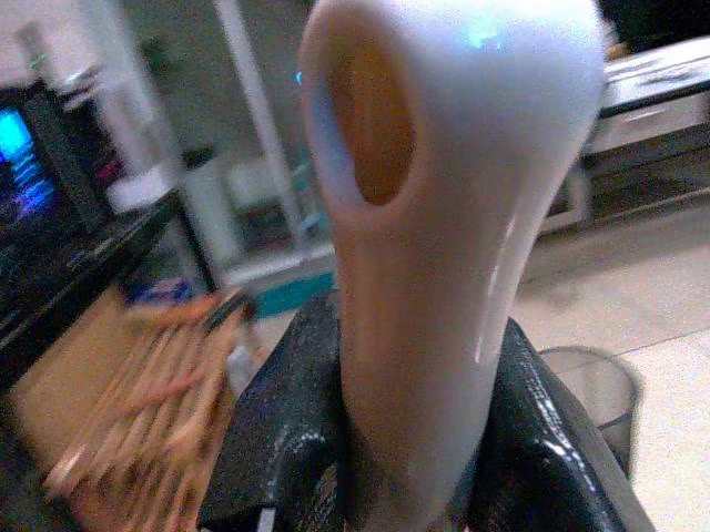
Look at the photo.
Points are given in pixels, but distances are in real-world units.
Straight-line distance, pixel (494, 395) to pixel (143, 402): 99.3 centimeters.
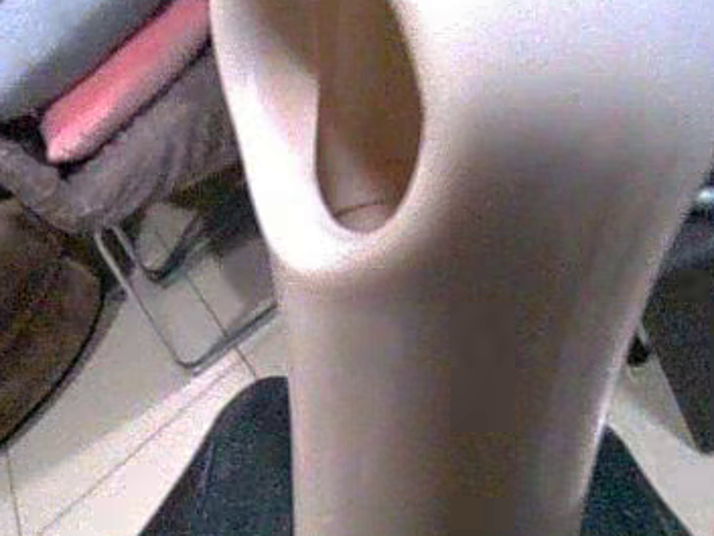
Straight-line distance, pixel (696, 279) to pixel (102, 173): 95.7 centimeters.
